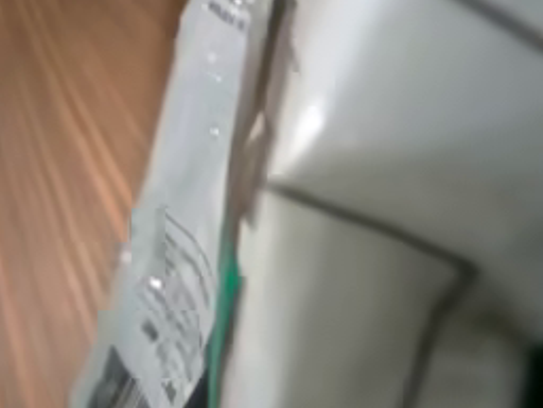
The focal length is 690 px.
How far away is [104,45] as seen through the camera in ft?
0.940

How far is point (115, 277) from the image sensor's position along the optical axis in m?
0.244

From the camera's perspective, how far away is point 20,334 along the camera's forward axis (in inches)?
10.84

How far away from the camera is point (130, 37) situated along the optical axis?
27.6 cm

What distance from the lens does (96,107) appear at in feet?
0.917
